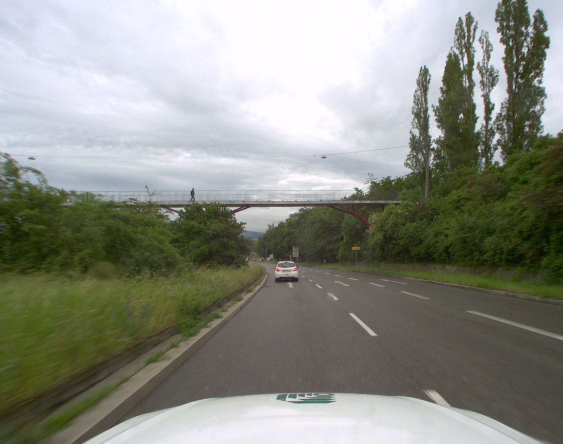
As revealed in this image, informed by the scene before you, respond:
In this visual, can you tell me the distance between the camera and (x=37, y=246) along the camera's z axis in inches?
424

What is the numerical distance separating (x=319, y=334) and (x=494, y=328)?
379 centimetres

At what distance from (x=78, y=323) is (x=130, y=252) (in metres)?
8.53

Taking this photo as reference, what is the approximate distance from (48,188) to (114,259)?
2.72 metres

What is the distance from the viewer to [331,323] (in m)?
8.12

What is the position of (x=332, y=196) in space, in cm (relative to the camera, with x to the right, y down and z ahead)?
(604, -291, 4167)

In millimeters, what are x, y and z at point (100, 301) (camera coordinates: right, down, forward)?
(-2910, 1277, 5782)

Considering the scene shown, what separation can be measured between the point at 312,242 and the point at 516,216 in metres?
55.2

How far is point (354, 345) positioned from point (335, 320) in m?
2.45

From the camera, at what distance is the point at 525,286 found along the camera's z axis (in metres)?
12.7

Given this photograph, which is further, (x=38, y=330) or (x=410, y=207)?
(x=410, y=207)

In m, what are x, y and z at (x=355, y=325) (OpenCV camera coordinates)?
(1.71, 2.35, 7.87)

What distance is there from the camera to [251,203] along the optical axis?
40864mm

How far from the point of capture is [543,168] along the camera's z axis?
12.6 metres

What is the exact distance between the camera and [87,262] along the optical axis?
10.0m

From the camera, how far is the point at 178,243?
22243 mm

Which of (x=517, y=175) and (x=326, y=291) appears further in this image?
(x=517, y=175)

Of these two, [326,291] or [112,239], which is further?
[326,291]

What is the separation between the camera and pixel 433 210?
2873 centimetres

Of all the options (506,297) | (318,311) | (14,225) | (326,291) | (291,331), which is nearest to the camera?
(291,331)

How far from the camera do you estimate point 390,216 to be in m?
30.8

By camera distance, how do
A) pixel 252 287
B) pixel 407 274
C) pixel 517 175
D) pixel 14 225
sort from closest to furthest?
pixel 14 225, pixel 252 287, pixel 517 175, pixel 407 274

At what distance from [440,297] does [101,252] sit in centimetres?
1180
